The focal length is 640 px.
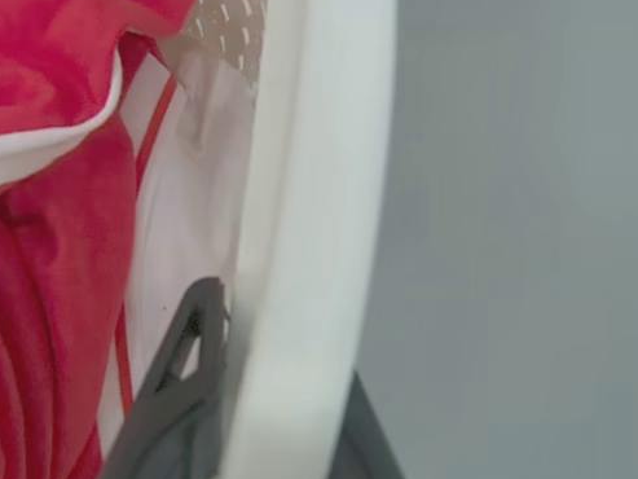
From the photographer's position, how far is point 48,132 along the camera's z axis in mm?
149

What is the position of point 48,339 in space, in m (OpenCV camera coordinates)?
(-0.074, 0.027, 0.166)

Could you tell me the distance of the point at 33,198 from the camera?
0.528 ft

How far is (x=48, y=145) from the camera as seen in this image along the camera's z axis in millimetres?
149

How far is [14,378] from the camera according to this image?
15.9cm

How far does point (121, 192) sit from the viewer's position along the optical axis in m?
0.175

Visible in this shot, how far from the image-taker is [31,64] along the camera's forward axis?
15.4cm

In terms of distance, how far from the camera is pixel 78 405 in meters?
0.167

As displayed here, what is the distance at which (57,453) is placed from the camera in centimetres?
16.6

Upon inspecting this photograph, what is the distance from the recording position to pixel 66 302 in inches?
6.49

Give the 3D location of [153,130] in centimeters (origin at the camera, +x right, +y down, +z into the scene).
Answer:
(-4.9, -3.3, 18.3)

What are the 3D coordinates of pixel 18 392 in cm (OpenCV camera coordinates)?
(-7.8, 4.0, 15.7)
